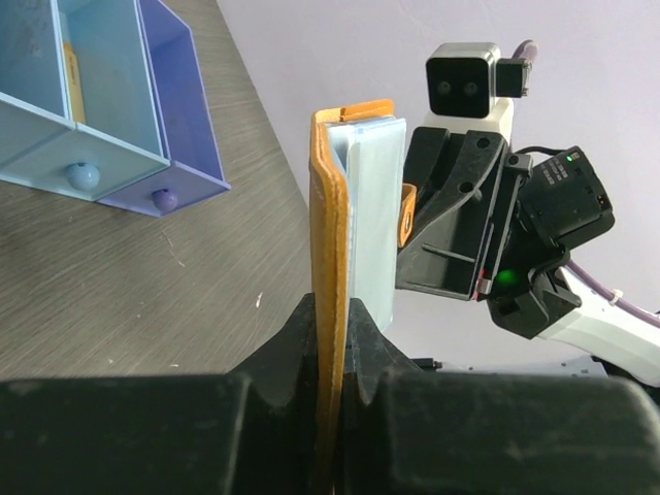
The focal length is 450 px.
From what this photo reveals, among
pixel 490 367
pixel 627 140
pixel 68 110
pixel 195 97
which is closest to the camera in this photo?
pixel 68 110

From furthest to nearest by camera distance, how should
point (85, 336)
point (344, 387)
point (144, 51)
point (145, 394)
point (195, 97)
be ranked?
point (195, 97) → point (144, 51) → point (85, 336) → point (344, 387) → point (145, 394)

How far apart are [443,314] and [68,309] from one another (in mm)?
665

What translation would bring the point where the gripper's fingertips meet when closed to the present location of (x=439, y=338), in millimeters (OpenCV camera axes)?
(211, 156, 698)

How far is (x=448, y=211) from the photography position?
0.783 feet

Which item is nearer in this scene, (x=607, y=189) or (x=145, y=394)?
(x=145, y=394)

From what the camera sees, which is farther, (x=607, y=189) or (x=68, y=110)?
(x=607, y=189)

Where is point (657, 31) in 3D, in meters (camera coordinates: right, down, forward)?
(0.462, -0.304, 0.614)

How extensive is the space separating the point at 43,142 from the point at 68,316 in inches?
4.41

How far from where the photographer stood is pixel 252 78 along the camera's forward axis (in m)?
0.736

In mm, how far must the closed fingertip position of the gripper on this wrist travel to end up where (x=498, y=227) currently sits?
165

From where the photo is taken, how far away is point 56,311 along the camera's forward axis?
0.283m

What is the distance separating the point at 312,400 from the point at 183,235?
1.220 ft

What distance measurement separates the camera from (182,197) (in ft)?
1.231

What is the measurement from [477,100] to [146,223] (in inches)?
11.12

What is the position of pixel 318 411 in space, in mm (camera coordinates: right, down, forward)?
(-2, 31, 83)

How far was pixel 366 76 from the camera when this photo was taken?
702mm

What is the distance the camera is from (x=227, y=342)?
437mm

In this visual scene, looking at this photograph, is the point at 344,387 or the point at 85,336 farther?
the point at 85,336

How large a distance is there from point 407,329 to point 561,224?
22.20 inches

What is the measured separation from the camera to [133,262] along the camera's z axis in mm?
358

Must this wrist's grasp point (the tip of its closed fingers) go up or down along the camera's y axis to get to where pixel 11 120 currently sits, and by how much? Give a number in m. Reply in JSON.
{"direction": "up", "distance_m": 0.083}

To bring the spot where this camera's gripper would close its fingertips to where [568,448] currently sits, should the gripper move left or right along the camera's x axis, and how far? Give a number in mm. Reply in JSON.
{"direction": "right", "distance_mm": 17}

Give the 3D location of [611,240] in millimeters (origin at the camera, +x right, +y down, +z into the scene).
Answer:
(463, -11, 720)

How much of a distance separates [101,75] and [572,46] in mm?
627

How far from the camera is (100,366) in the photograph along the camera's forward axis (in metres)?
0.299

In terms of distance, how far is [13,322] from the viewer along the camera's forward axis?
0.843ft
